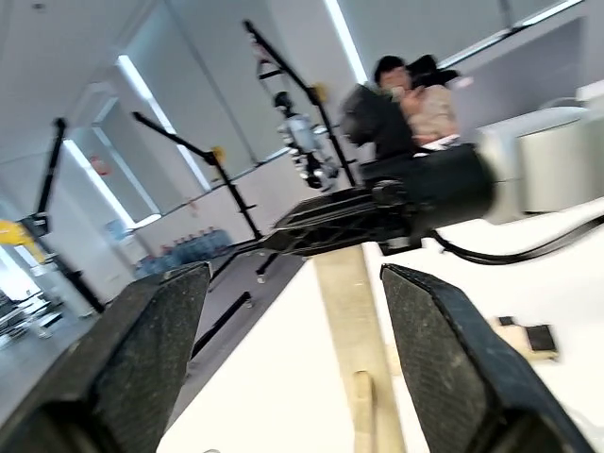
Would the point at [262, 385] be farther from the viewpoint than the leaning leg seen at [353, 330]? yes
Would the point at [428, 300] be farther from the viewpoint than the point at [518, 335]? no
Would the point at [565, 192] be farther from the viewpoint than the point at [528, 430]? yes
